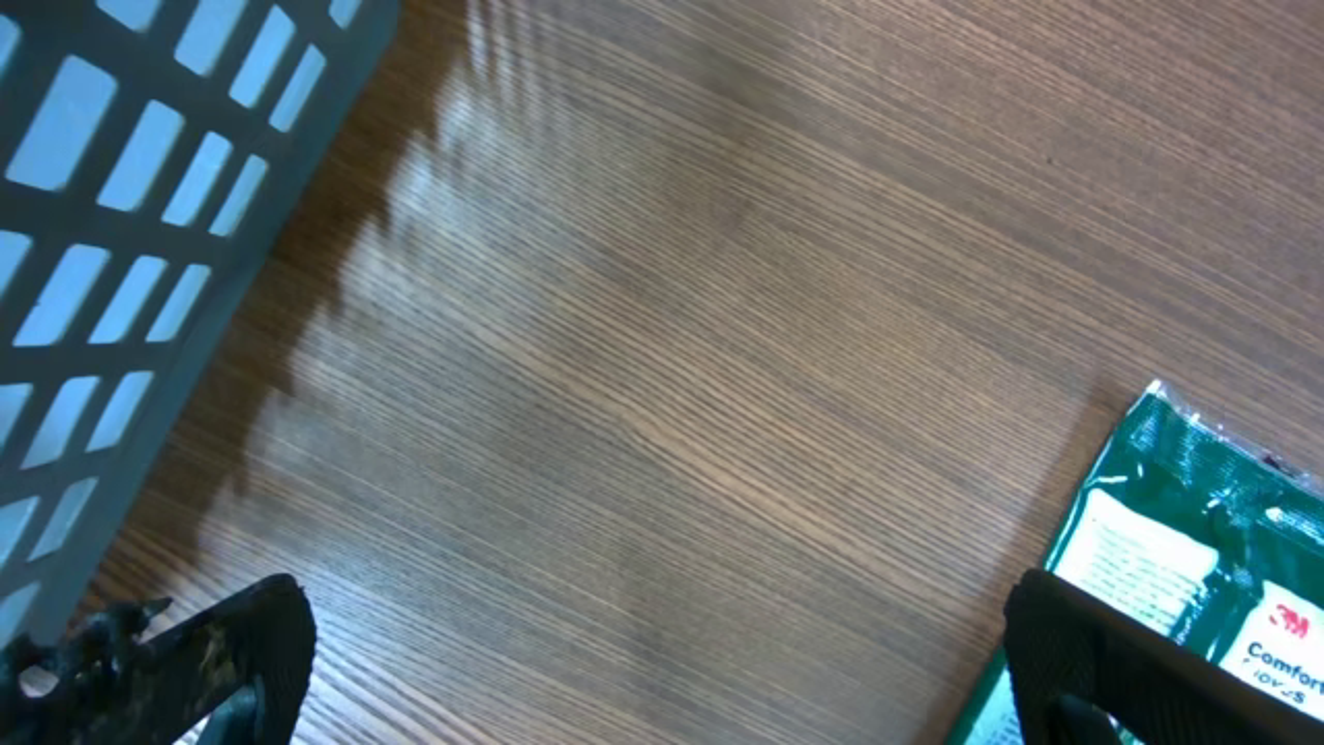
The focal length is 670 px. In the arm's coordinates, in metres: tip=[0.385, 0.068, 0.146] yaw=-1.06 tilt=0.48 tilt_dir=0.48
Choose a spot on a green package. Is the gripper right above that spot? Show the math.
Green package: pixel (1188, 541)
Going straight down, the gripper lands at: (653, 472)
Gap right in the picture ≈ 0.203 m
Gap up in the picture ≈ -0.024 m
Picture right, in the arm's axes = (cos(yaw), sin(yaw)) = (cos(-1.06), sin(-1.06)) = (0.489, -0.872)
Picture up, in the arm's axes = (-sin(yaw), cos(yaw)) = (0.872, 0.489)
Move = gap right · picture right + gap up · picture up = 0.203 · (0.489, -0.872) + (-0.024) · (0.872, 0.489) = (0.078, -0.189) m
Target = tip + move = (0.385, 0.068) + (0.078, -0.189) = (0.463, -0.121) m
Length of the move = √(0.078² + (-0.189)²) = 0.204 m
Lined up (within 0.02 m)? 0.204 ≥ 0.02, so no
